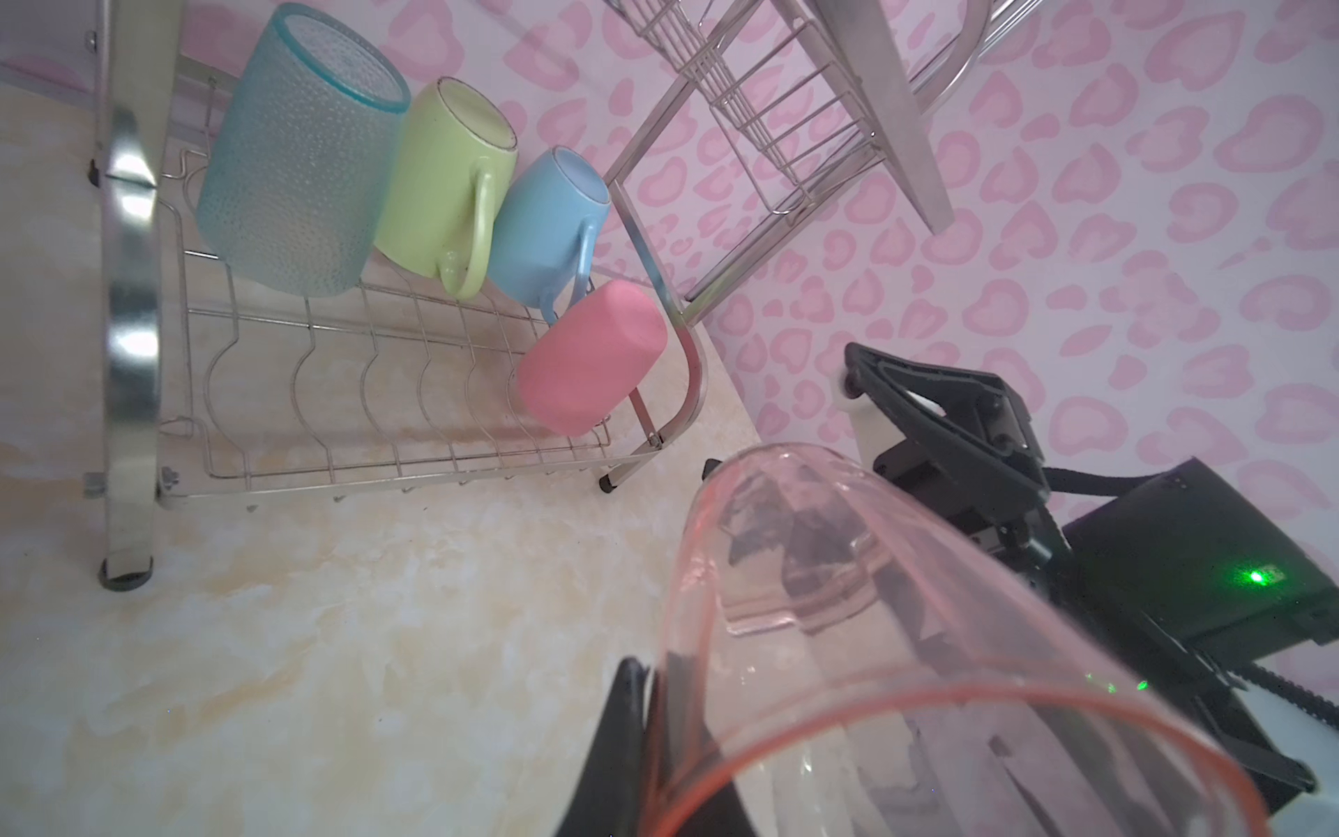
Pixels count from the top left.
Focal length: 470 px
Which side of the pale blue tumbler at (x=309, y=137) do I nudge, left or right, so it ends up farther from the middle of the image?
Right.
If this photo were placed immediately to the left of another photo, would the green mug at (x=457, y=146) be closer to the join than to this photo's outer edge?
No.
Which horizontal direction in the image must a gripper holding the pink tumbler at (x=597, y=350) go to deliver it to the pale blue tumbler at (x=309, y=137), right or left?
Left.
